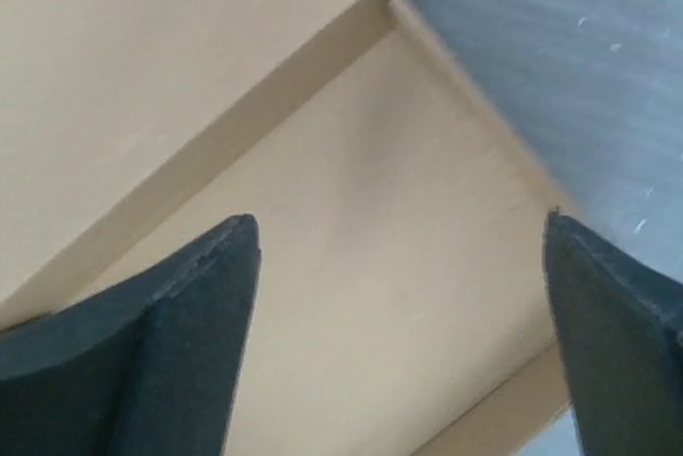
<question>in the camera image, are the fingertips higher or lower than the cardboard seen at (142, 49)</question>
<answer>In the camera image, the fingertips appear lower than the cardboard seen at (142, 49).</answer>
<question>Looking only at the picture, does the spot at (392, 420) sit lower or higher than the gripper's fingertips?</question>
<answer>In the picture, the spot at (392, 420) appears lower than the gripper's fingertips.</answer>
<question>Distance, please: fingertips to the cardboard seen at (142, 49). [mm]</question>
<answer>Something like 212 mm.</answer>
